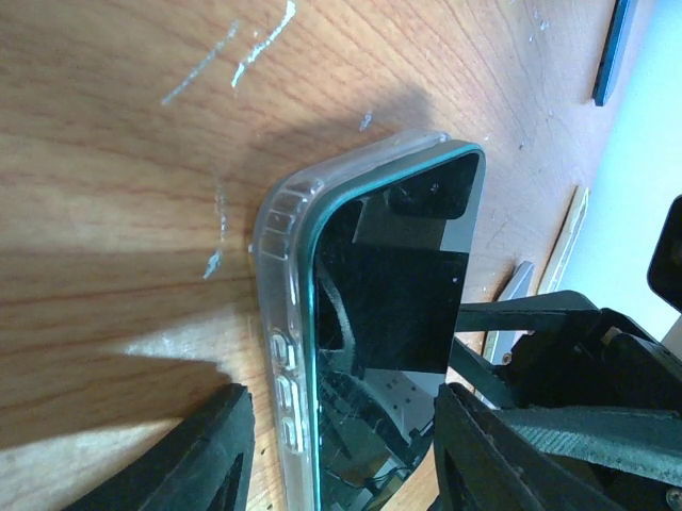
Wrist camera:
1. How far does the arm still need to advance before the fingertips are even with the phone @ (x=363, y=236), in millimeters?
About 12 mm.
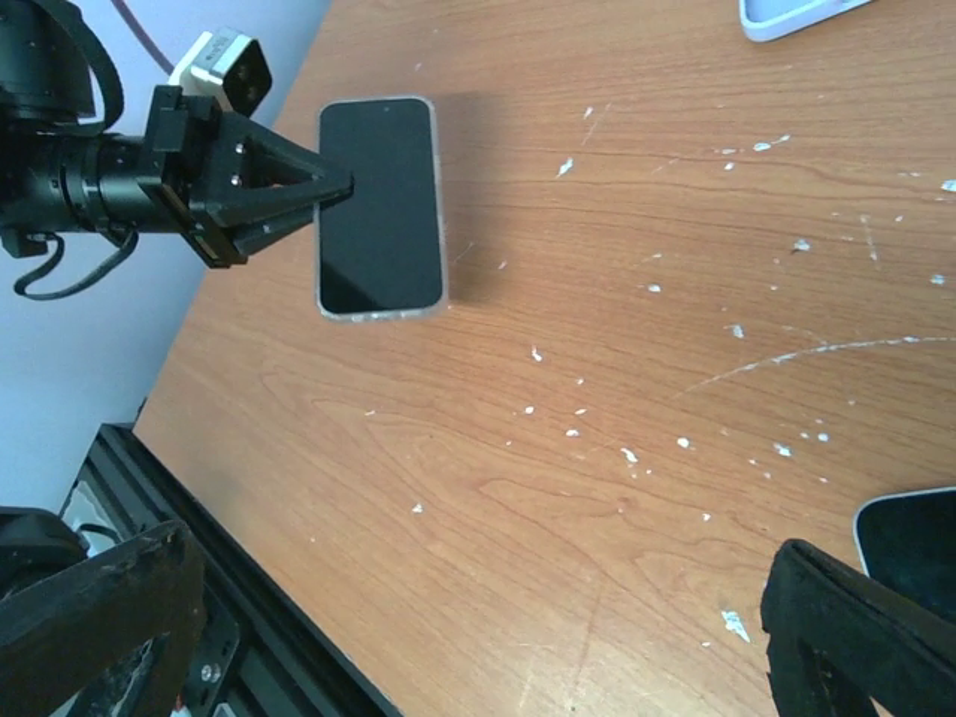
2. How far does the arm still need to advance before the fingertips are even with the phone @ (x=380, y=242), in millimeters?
About 259 mm.
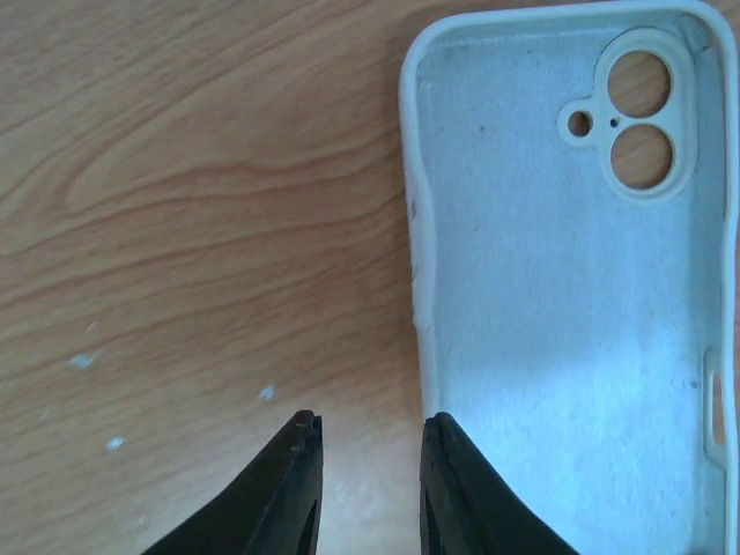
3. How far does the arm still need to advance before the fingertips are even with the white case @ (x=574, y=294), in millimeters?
About 32 mm.
